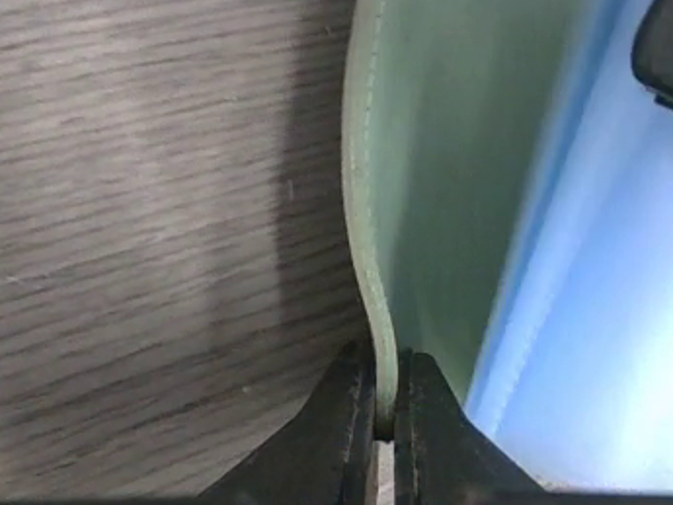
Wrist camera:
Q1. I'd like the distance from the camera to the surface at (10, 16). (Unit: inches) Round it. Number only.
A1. 5

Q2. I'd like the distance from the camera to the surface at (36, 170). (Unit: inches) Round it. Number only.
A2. 5

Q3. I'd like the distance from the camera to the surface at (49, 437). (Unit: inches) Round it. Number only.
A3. 5

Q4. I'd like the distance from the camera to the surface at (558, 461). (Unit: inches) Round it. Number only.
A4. 6

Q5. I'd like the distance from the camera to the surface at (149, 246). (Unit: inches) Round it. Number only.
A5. 5

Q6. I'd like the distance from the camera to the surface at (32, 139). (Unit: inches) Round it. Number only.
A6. 5

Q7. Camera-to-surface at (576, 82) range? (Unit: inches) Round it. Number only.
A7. 6

